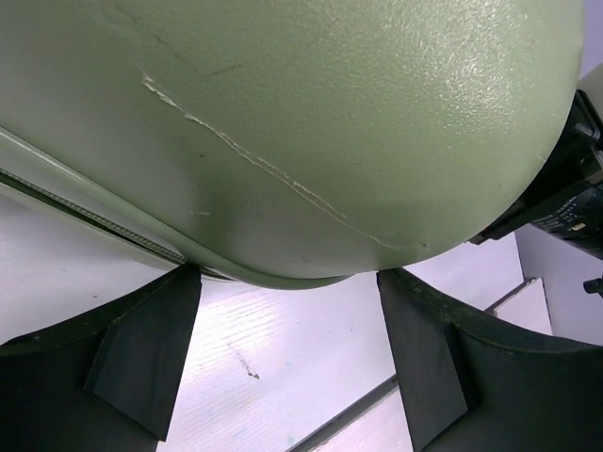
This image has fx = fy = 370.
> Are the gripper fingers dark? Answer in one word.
Yes
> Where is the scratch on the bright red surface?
The scratched surface is green, not red.
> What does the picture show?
A close view of a scratched, rounded green object above a pale surface, with two dark gripper fingers at the bottom edge.
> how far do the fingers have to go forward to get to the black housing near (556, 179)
Around 7.0 cm to go.
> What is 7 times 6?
Seven times six is 42.
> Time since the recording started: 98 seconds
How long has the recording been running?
The recording has been running for 98 seconds.
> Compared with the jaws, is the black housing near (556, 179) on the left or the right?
Right, that's it.
